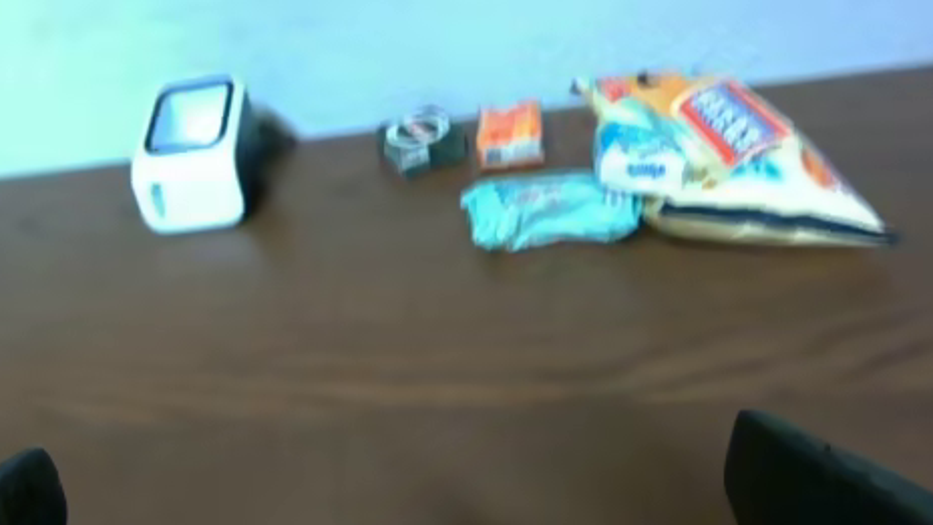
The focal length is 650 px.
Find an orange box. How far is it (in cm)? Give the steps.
Pixel: (507, 143)
Edges: (478, 138), (542, 132)
Size in the image = √((542 − 478)² + (138 − 132)²) = 64 px
Physical size ≈ 4.9 cm
Depth = focal length × physical size ÷ size in the image = 650 × 4.9 ÷ 64 = 49.8 cm
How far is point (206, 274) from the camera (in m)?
0.479
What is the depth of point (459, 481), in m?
0.301
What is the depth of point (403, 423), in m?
0.336
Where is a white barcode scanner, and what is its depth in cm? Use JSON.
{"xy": [194, 161], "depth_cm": 50.0}
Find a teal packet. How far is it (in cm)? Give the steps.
Pixel: (529, 212)
Edges: (468, 217), (640, 202)
Size in the image = √((640 − 468)² + (217 − 202)²) = 173 px
Physical size ≈ 10.7 cm
Depth = focal length × physical size ÷ size in the image = 650 × 10.7 ÷ 173 = 40.2 cm
